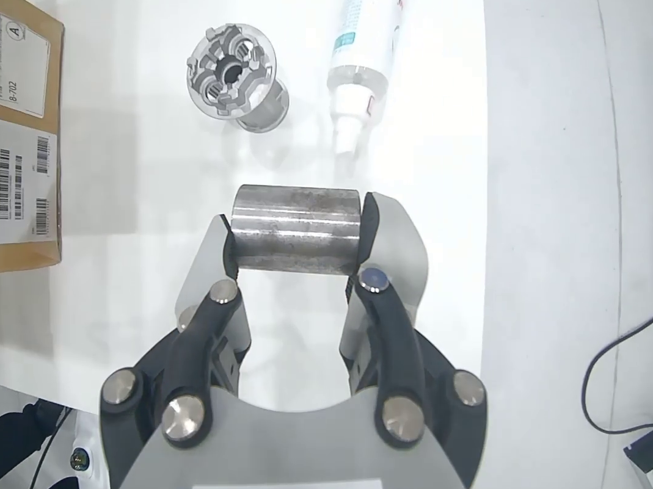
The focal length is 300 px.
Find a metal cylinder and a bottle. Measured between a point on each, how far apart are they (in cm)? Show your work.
Metal cylinder: pixel (290, 246), depth ≈ 11.1 cm
Bottle: pixel (371, 17), depth ≈ 17.5 cm
Gap across the image ≈ 13.9 cm
Depth gap = 17.5 - 11.1 = 6.4 cm
Distance = √(gap across the image² + depth gap²) = √(13.9² + 6.4²) = 15.3 cm
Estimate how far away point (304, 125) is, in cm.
22.3
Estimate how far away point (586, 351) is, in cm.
66.7
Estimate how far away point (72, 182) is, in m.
0.269
